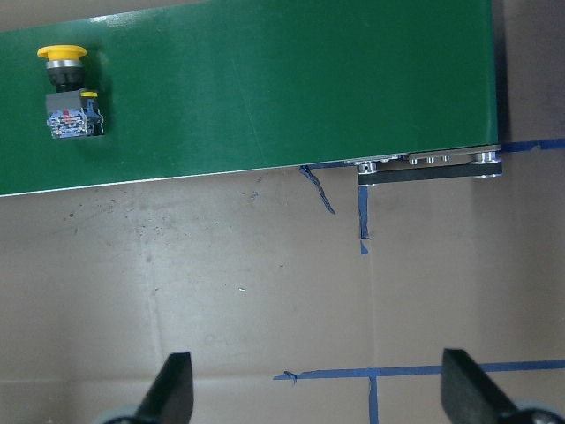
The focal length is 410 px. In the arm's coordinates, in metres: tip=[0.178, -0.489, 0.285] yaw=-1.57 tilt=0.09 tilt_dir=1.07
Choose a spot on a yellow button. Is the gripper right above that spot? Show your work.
Yellow button: pixel (66, 88)
Where the gripper would land: (316, 245)
Error right in the picture ≈ -0.221 m
Error up in the picture ≈ 0.157 m
Picture right, in the arm's axes = (cos(yaw), sin(yaw)) = (cos(-1.57), sin(-1.57)) = (0.001, -1.000)
Picture up, in the arm's axes = (-sin(yaw), cos(yaw)) = (1.000, 0.001)
Move = error right × picture right + error up × picture up = -0.221 × (0.001, -1.000) + 0.157 × (1.000, 0.001) = (0.157, 0.221) m
New position = tip + move = (0.178, -0.489) + (0.157, 0.221) = (0.335, -0.268) m
Distance to move = √(0.157² + 0.221²) = 0.271 m
Lined up (within 0.02 m)? 0.271 ≥ 0.02, so no
